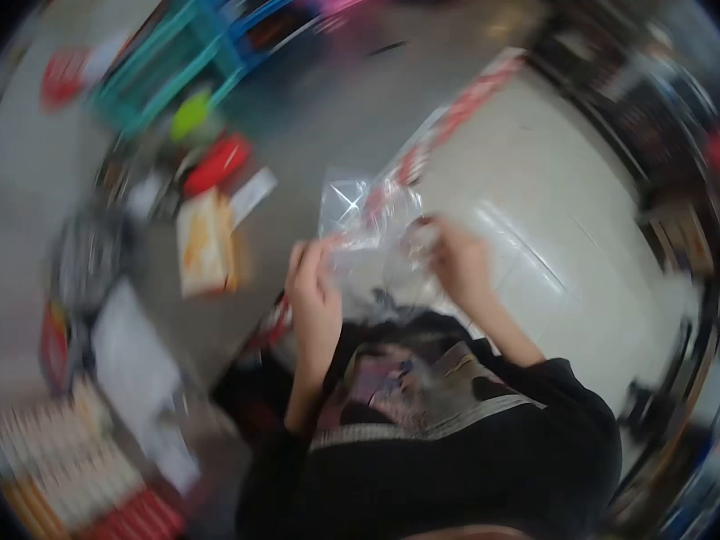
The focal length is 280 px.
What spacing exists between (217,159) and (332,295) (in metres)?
0.447

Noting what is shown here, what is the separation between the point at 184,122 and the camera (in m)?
0.472

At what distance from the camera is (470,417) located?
0.651 feet

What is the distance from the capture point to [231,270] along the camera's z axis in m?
0.496

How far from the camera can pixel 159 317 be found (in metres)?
0.522

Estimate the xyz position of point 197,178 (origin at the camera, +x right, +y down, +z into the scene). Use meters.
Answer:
(-0.357, -0.200, 0.510)

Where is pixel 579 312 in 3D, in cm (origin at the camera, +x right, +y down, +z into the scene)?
(114.0, 21.7, 109.8)

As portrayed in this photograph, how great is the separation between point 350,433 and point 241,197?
504 millimetres

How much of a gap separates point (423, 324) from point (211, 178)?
21.10 inches

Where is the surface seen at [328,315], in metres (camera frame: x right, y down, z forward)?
(-0.032, 0.046, 0.278)

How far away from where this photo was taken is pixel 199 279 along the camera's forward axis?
46.9cm

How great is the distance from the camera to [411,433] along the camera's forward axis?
207 millimetres

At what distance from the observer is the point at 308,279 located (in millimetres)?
273

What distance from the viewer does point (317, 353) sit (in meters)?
0.280

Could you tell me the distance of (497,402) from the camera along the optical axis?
0.200 metres
